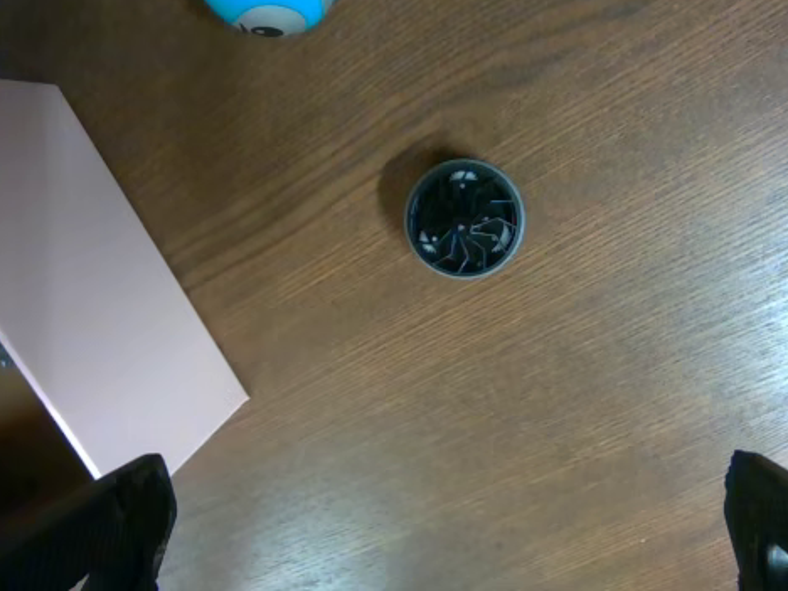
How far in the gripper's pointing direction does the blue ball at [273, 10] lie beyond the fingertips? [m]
Approximately 0.16 m.

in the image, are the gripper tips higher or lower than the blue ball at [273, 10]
Lower.

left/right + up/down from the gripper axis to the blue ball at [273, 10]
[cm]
6 cm to the left and 8 cm up.

